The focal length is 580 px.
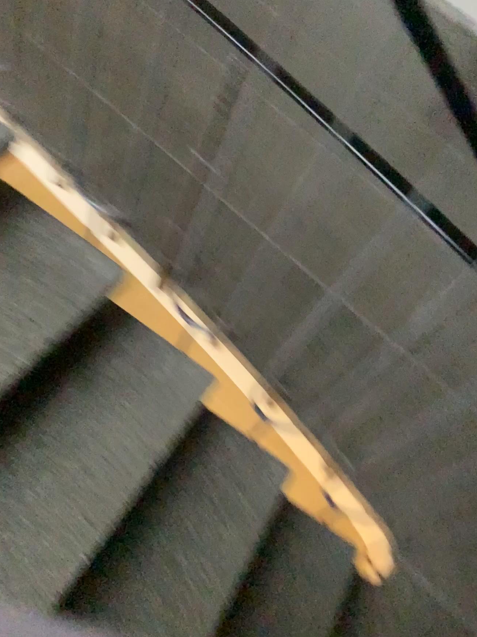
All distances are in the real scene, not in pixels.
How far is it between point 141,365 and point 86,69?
72.2 inches

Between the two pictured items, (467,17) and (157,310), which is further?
(467,17)

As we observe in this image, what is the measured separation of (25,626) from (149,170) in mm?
1696

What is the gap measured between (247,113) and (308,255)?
0.83 metres

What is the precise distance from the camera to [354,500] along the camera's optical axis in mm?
1923

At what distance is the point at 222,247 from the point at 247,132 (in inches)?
28.8

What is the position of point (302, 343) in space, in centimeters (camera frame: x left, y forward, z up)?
(-22, 201, -9)

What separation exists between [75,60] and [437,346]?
6.60ft

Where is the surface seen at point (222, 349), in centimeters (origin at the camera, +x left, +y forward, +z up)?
(5, 203, -11)

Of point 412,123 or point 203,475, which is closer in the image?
point 203,475

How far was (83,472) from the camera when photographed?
1.16 m

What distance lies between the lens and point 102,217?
5.89ft

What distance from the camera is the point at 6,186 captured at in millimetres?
1213

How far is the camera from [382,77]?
3.34m

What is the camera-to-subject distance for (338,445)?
6.36ft

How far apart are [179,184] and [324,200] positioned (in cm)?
67

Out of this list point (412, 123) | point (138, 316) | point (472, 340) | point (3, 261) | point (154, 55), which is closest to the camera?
point (3, 261)

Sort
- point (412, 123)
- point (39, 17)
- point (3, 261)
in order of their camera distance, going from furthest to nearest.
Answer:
point (412, 123)
point (39, 17)
point (3, 261)

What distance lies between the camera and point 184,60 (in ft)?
9.18

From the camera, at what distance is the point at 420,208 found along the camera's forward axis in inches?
108

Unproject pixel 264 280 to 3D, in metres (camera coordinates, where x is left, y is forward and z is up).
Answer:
(-0.10, 2.17, 0.14)

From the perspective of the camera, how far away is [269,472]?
4.83 feet

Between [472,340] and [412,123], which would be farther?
[412,123]
